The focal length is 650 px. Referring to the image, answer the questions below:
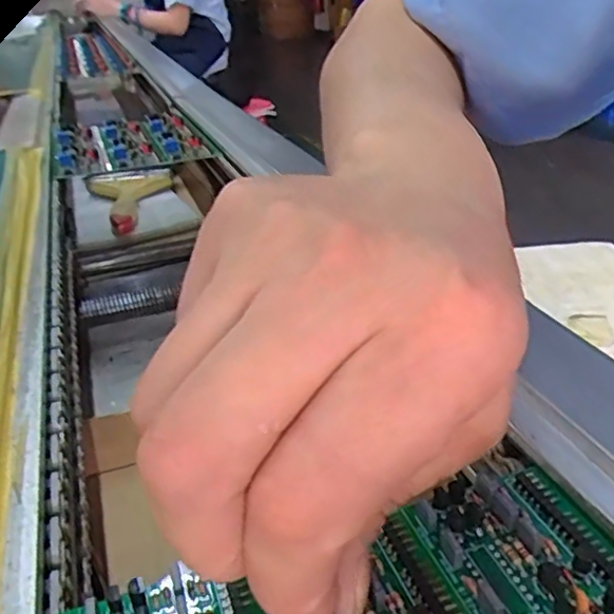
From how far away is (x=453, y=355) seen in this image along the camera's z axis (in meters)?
0.109

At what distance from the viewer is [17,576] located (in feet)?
0.491

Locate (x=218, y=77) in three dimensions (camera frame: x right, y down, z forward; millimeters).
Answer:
(-352, -917, 2590)

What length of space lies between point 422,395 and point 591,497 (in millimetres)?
79

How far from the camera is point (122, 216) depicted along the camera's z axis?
0.654 metres

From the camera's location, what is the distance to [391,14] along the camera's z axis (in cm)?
30.3

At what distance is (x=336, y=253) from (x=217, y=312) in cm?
2.4

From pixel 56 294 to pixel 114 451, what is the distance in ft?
0.296

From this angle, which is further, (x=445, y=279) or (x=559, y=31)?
(x=559, y=31)

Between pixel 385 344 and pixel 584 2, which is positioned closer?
pixel 385 344

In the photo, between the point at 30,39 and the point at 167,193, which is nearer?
the point at 167,193

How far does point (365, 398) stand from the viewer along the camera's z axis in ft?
0.352

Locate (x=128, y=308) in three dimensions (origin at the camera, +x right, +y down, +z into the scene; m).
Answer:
(-0.124, 0.001, 0.450)

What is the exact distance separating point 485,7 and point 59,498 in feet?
0.766

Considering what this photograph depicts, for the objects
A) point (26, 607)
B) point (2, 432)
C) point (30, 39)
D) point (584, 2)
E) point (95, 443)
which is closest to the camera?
point (26, 607)

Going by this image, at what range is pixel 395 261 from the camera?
11.5 centimetres

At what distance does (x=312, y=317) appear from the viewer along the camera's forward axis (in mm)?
111

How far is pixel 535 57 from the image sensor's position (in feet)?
0.812

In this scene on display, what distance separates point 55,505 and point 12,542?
23 millimetres

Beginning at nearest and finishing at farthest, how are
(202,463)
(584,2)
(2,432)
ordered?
(202,463), (2,432), (584,2)

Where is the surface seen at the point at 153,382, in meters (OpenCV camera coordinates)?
(-0.029, 0.014, 0.121)

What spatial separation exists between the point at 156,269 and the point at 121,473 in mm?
270

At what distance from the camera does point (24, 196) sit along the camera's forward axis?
1.305 feet
